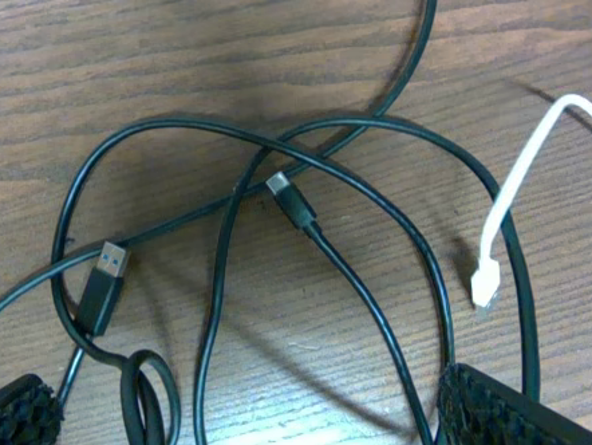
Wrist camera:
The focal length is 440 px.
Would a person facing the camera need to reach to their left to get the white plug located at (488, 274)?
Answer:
Yes
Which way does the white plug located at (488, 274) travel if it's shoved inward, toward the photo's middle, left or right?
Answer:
Left
